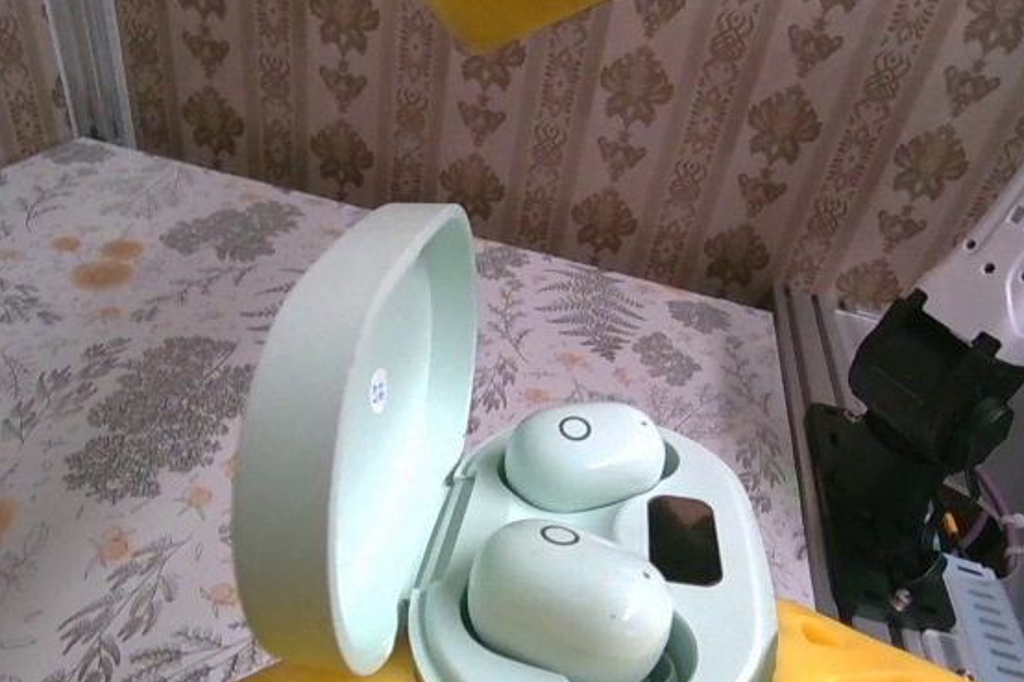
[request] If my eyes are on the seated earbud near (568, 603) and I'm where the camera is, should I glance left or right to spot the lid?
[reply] left
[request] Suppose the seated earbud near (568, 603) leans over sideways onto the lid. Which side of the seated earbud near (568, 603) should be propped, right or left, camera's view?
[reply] left
